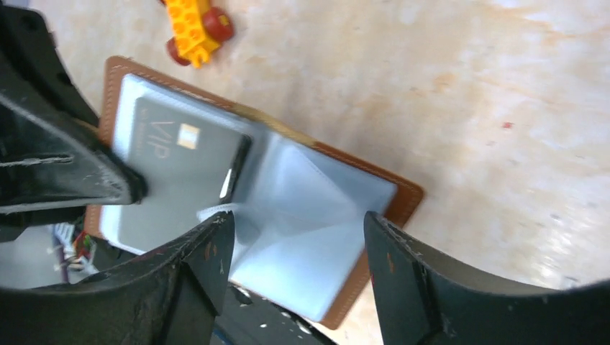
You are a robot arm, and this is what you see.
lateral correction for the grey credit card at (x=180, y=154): left
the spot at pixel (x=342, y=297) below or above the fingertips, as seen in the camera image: below
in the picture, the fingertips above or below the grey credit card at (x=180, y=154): below
